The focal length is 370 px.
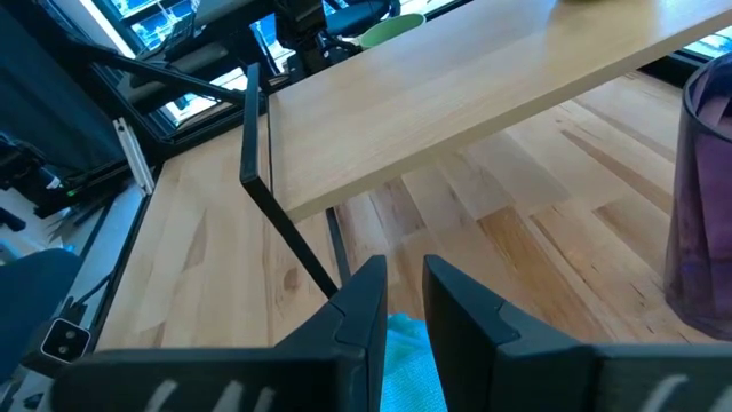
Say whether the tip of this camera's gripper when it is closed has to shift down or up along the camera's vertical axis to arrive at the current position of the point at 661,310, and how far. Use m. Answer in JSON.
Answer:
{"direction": "down", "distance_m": 0.054}

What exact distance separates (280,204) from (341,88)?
144mm

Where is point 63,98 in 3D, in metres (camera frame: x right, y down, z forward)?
(-2.280, -0.791, 2.692)

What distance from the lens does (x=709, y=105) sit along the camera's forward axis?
18.2 cm

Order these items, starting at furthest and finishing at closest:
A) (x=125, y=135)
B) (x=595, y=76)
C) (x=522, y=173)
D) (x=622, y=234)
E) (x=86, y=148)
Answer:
(x=86, y=148) → (x=125, y=135) → (x=522, y=173) → (x=622, y=234) → (x=595, y=76)

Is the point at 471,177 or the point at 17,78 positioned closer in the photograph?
the point at 471,177

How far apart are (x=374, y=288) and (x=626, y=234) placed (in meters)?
0.303

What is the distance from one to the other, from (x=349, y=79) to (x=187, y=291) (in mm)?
316

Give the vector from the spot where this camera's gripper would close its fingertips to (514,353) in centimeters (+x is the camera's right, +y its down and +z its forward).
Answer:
(1.1, 0.4, -5.3)

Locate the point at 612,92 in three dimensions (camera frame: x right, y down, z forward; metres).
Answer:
(0.277, -0.133, 0.425)

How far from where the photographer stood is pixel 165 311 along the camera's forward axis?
0.431 m

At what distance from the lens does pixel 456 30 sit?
1.091 feet

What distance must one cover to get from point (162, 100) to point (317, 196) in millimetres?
916

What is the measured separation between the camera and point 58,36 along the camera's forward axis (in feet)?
1.900

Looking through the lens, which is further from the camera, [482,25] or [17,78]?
[17,78]

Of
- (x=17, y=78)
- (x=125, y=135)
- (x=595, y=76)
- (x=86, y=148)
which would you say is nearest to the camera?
(x=595, y=76)

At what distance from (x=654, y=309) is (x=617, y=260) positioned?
0.044 m

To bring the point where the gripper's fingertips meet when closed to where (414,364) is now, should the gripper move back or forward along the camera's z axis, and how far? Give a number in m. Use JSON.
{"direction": "forward", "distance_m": 0.127}

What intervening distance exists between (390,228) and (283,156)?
0.159m

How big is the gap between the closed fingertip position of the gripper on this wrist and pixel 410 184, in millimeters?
332

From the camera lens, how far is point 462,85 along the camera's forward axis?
10.35 inches

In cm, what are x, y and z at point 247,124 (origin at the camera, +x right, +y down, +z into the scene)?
(-9.0, -5.9, 26.4)

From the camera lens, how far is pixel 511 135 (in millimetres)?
433

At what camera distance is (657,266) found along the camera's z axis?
0.275m

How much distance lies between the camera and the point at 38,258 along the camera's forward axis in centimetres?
134.0

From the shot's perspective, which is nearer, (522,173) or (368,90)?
(368,90)

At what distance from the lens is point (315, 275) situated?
0.262 m
